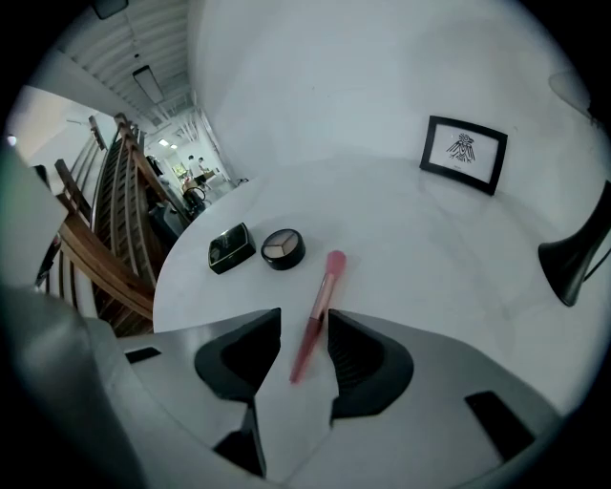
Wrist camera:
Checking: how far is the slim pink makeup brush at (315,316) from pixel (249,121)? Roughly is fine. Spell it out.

One hundred fourteen centimetres.

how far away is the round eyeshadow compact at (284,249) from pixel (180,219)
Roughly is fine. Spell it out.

Two hundred sixty-two centimetres.

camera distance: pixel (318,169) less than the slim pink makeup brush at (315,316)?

No.

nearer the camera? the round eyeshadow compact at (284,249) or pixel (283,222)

The round eyeshadow compact at (284,249).

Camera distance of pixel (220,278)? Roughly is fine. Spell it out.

Seventeen centimetres.

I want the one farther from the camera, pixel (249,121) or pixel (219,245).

Pixel (249,121).

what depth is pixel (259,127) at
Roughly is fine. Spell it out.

Seventy-two centimetres.

